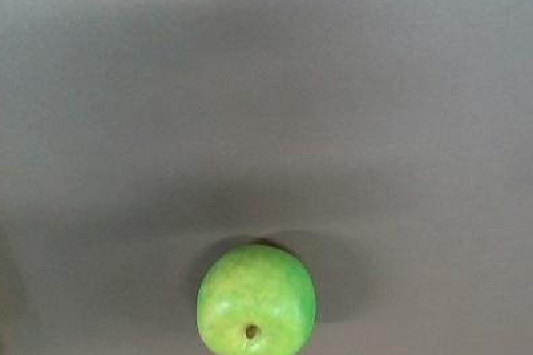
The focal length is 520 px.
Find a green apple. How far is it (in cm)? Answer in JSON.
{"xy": [257, 303], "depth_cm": 31.9}
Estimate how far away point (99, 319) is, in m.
0.41
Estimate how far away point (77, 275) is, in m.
0.39
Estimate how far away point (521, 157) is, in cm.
33.5
